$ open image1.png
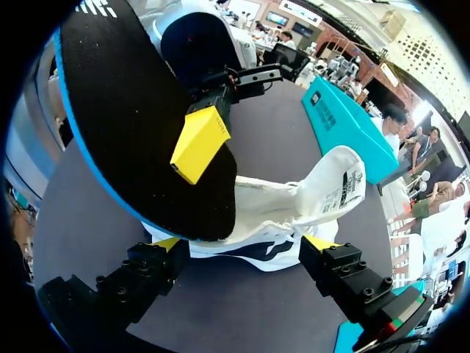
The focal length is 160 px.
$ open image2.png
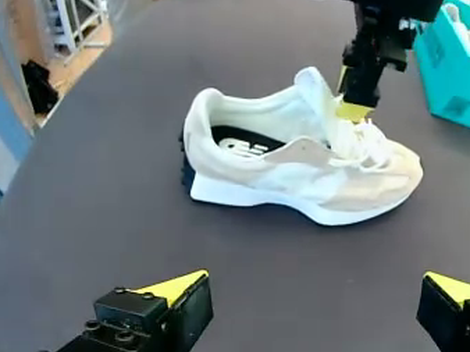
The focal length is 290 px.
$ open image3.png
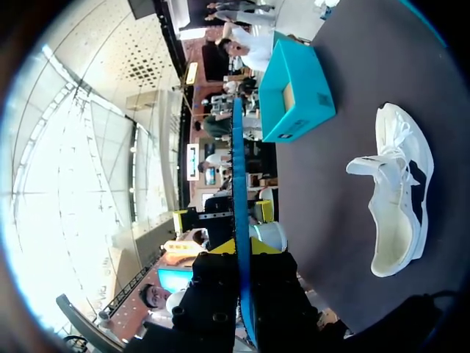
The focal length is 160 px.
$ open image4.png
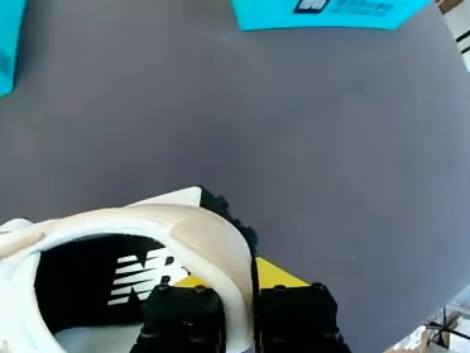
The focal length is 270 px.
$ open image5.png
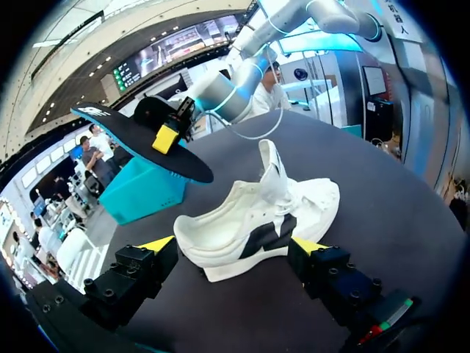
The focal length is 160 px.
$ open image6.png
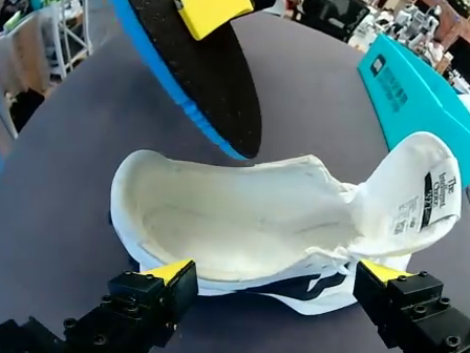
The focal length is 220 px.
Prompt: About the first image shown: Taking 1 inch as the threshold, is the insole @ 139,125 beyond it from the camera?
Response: Yes

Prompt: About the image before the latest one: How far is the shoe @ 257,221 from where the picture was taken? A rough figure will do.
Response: 7 inches

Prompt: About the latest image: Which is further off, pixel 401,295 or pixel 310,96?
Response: Pixel 310,96

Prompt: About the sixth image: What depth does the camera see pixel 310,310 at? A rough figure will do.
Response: 7 inches

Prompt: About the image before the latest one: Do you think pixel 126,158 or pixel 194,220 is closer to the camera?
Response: Pixel 194,220

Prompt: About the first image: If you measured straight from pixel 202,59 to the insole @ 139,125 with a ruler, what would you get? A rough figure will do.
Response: 4 inches

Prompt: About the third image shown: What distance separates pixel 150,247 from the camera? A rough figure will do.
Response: 192 inches

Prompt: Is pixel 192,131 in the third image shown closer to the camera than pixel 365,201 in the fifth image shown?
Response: No

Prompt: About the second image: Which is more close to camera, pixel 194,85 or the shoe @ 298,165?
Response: The shoe @ 298,165

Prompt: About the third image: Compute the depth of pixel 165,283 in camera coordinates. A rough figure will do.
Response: 44 inches

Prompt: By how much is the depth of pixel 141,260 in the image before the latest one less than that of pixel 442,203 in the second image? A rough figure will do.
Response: 11 inches

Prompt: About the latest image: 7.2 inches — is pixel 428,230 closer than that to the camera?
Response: Yes

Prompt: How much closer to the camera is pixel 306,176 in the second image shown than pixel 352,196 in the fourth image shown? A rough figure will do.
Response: 5 inches

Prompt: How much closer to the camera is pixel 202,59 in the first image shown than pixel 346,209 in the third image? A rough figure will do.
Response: 10 inches

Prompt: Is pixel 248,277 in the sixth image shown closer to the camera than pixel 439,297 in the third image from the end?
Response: Yes

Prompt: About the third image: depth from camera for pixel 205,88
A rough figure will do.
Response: 245 inches

